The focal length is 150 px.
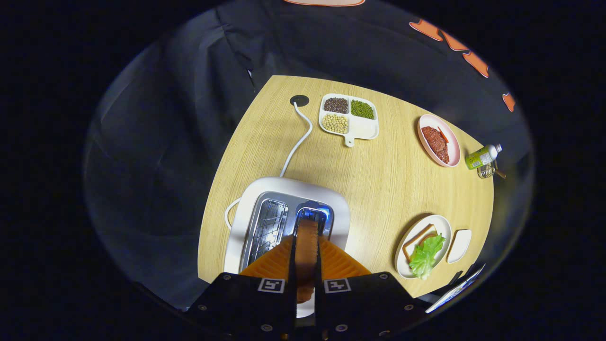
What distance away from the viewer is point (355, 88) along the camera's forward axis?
0.417m

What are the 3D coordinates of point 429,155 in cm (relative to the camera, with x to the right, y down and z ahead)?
(35.5, -7.2, 34.6)

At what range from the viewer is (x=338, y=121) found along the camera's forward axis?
0.356 meters

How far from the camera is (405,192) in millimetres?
318

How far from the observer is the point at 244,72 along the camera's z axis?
512mm

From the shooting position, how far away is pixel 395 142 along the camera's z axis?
356 mm

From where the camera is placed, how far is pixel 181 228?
1.700 feet

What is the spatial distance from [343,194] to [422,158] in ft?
0.867

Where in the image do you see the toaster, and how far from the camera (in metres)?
(286, 213), 0.164 metres

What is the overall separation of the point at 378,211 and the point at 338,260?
24.9 cm

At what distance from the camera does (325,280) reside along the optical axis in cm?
6.8

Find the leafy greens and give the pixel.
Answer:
(426, 255)

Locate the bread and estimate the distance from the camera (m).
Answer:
[416,237], 0.271 m

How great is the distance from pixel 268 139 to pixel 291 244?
30.4cm

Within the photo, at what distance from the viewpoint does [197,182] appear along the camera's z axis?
0.630 meters

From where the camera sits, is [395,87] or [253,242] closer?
[253,242]

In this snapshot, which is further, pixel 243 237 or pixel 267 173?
pixel 267 173

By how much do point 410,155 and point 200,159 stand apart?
33.38 inches

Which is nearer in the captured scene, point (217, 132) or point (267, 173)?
point (267, 173)

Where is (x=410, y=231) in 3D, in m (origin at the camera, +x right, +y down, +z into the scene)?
(0.233, 0.142, 0.274)
